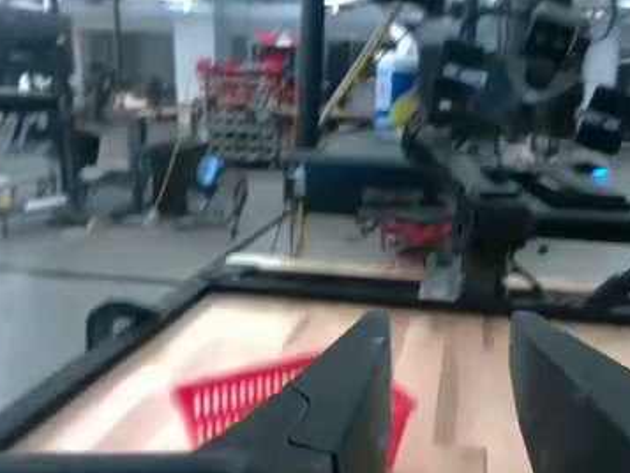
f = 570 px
| range to the spot at pixel (90, 140) | 415 cm. |
| the spot at pixel (83, 82) camera range | 446 cm. |
| distance from the spot at pixel (90, 140) to the spot at pixel (247, 285) | 373 cm. |
